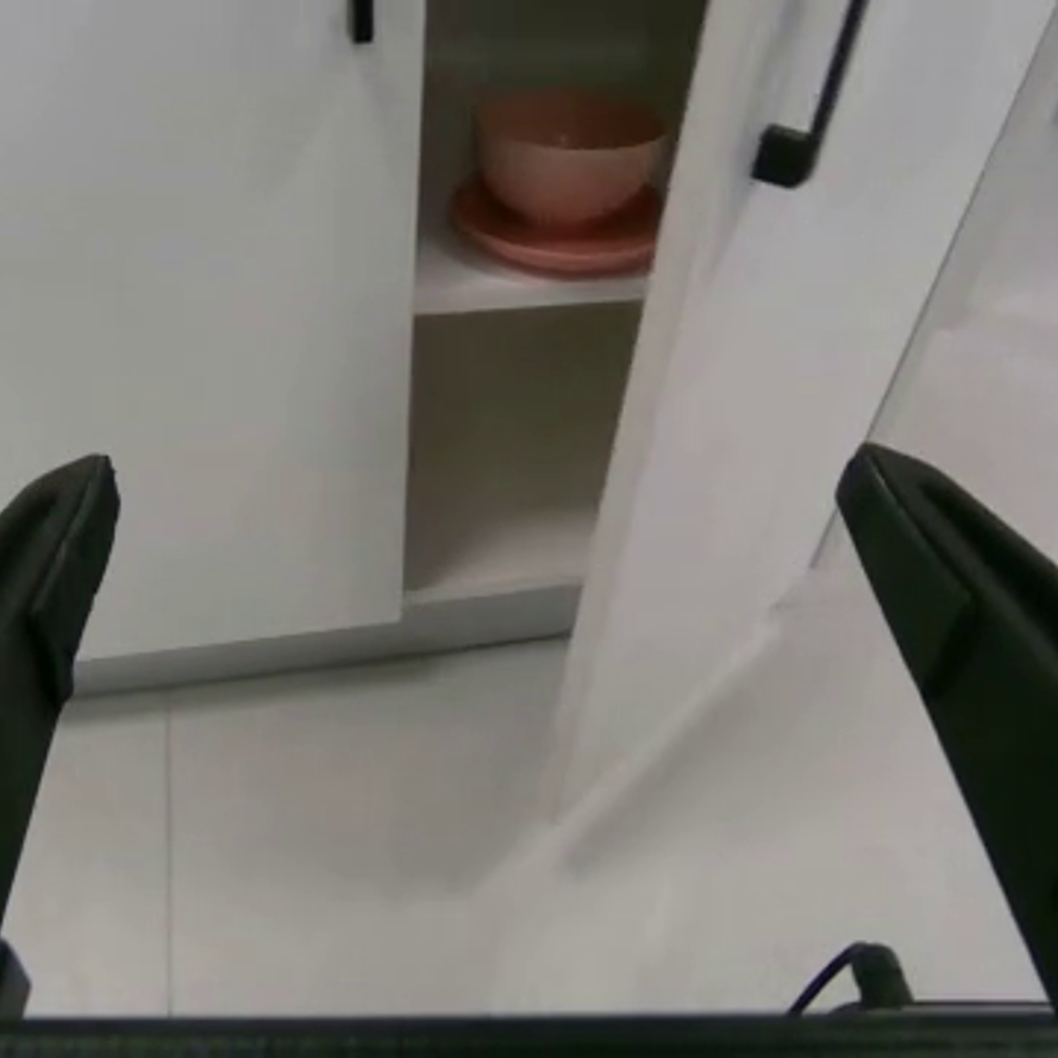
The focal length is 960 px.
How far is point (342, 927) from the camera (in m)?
0.741
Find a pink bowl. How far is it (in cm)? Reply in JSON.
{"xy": [568, 186], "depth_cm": 68.1}
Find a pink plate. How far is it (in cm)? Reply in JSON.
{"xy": [606, 248], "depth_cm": 68.9}
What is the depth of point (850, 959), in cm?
73.1
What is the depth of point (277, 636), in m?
0.819
